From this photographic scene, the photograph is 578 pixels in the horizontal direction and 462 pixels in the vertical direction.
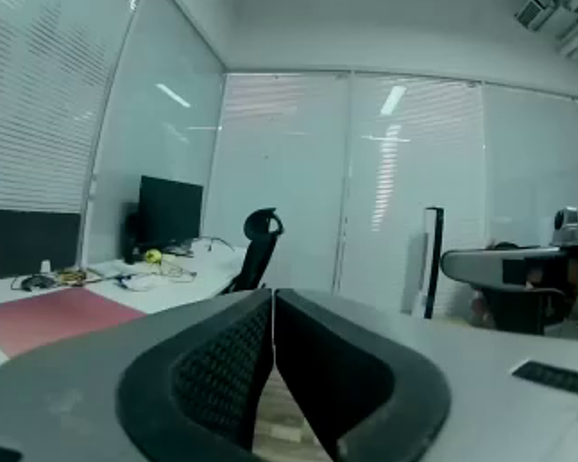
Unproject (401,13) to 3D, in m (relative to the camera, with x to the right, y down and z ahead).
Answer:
(1.063, -1.847, 1.803)

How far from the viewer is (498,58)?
1.755 meters

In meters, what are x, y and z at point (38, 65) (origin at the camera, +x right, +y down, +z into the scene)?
(-0.908, -0.540, 0.609)

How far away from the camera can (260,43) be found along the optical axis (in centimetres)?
200.8

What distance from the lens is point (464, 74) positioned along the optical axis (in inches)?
71.79

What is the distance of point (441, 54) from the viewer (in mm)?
1824

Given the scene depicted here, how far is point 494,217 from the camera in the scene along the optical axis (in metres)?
1.964

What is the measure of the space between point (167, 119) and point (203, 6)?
95.6cm

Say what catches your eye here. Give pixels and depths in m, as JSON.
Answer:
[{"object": "mat", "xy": [54, 319], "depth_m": 0.608}]

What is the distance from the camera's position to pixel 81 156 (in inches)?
37.01

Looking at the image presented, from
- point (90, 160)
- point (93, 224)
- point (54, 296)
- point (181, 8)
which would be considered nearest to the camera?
point (54, 296)

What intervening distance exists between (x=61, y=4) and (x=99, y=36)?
235 millimetres

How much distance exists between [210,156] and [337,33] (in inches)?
61.76

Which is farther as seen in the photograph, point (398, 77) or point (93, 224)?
point (398, 77)

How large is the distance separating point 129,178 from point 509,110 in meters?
2.921

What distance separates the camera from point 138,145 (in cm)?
128.5

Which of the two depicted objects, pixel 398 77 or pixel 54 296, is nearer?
pixel 54 296

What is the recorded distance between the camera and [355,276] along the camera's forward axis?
2.151 m
